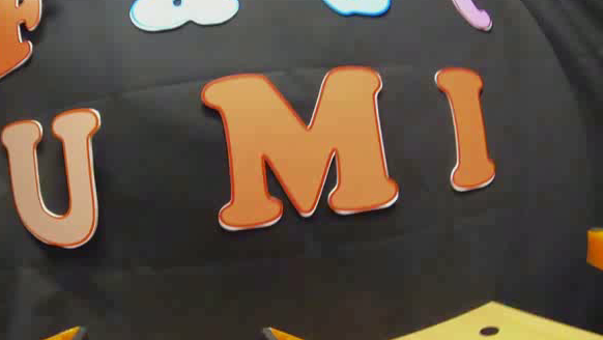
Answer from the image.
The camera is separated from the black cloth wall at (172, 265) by 61.8 centimeters.
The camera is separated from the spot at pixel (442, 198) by 69.7 centimeters.
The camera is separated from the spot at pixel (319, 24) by 70.0 centimeters.
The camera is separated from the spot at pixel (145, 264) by 60.4 centimeters.
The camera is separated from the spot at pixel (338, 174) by 67.6 centimeters.
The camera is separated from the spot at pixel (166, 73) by 64.3 centimeters.
